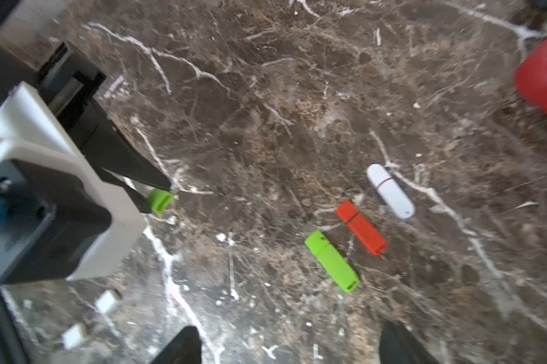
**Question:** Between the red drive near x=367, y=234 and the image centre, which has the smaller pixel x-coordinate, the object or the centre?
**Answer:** the centre

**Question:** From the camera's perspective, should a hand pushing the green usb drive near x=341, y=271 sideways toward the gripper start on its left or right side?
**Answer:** right

